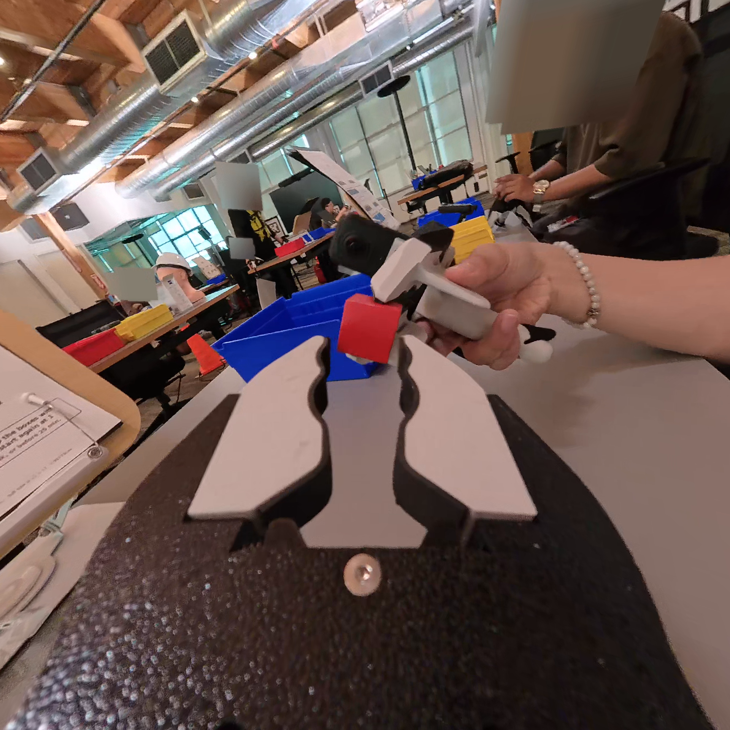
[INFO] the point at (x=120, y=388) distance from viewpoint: 6.0 feet
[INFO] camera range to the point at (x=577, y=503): 0.2 feet
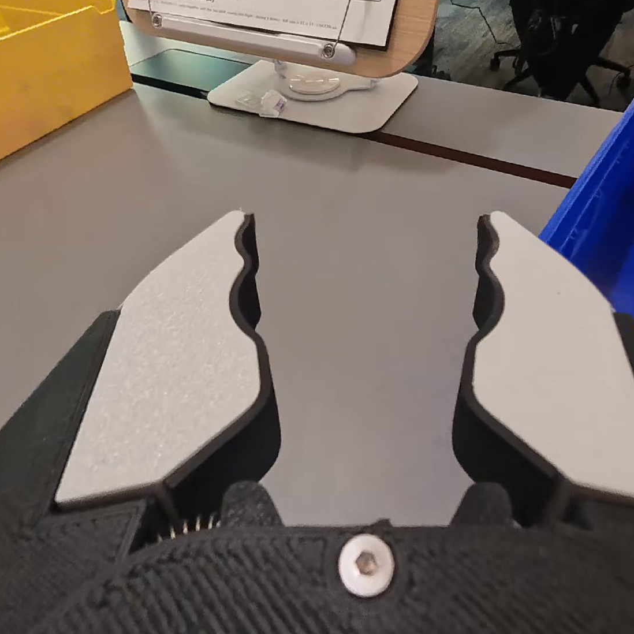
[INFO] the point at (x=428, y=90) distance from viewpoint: 1.7 feet
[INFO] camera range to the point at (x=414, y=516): 0.8 feet
